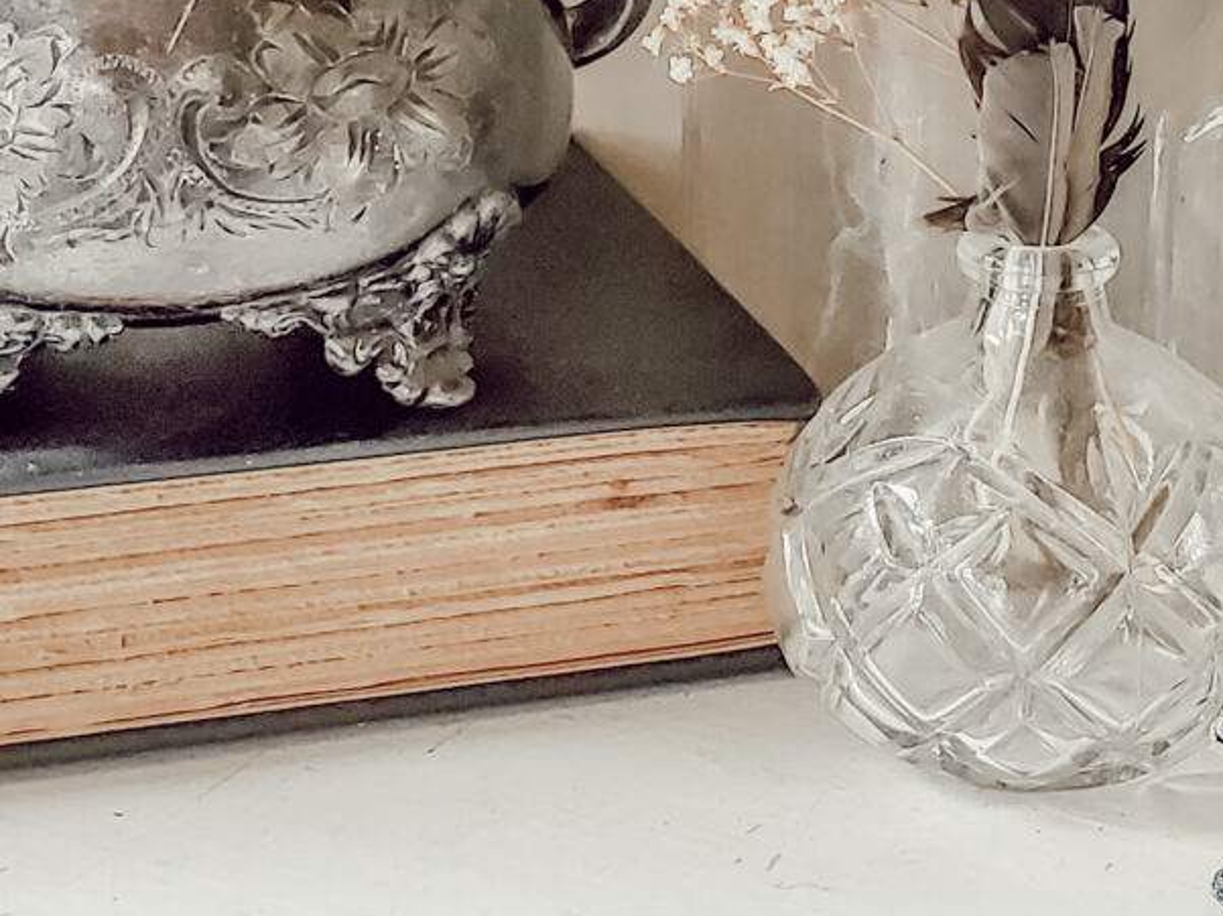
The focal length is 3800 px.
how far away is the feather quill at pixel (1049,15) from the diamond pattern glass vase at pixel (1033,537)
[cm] 8.6cm
